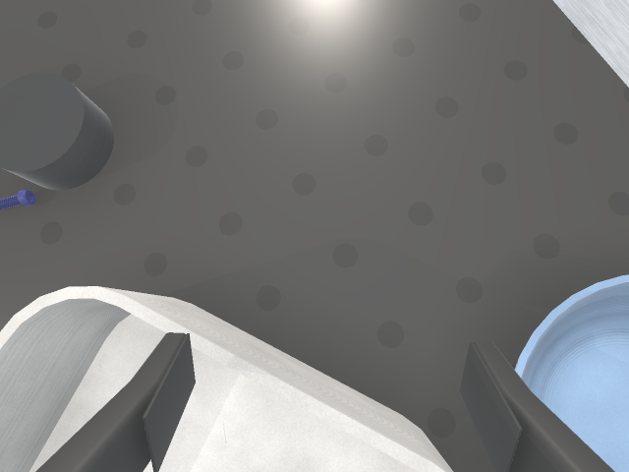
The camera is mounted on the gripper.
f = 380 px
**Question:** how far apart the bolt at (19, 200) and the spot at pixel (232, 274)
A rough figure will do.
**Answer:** Best guess: 13 centimeters.

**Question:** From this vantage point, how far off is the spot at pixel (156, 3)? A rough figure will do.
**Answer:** It's about 25 centimeters away.

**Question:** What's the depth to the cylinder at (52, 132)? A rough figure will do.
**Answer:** Roughly 20 centimeters from the viewpoint.

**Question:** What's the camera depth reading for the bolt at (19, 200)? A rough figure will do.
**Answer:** 22 centimeters from the camera.

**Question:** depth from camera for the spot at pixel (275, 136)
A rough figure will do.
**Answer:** Close to 23 centimeters.

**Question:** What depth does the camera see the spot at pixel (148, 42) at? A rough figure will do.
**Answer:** Looks like 25 centimeters.

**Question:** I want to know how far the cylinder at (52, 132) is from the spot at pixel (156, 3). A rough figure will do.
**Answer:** Roughly 12 centimeters.

